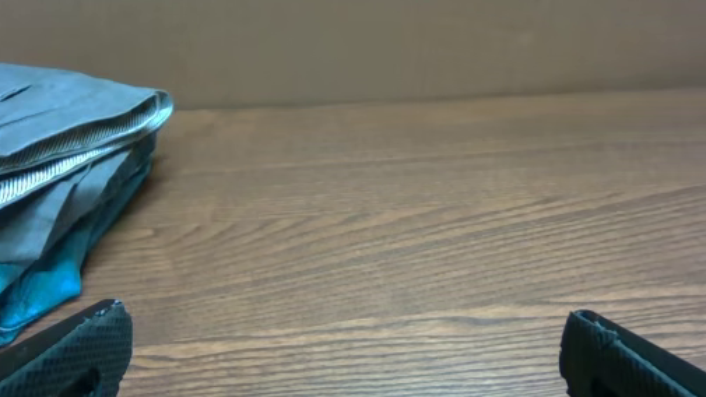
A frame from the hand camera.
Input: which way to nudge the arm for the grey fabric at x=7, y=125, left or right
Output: Left!
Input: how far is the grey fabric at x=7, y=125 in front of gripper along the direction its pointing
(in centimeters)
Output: 21 centimeters more.
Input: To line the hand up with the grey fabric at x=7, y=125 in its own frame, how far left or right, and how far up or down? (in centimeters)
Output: Move the gripper 22 centimeters to the left and 3 centimeters down.
